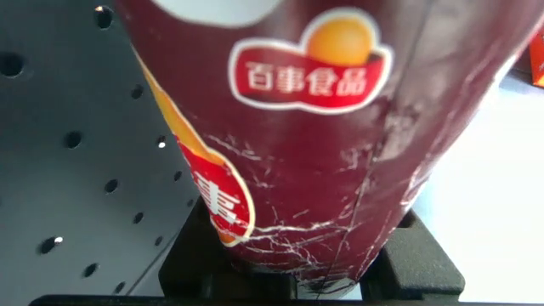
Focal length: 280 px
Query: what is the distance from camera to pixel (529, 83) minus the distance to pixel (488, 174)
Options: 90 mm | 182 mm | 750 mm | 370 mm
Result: 90 mm
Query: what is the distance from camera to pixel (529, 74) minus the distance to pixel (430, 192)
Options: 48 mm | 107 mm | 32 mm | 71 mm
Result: 107 mm
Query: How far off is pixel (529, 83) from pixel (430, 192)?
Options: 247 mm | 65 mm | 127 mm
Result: 247 mm
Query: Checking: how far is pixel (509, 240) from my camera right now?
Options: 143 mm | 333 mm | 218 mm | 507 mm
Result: 218 mm
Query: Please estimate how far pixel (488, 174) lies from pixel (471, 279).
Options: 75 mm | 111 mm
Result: 111 mm
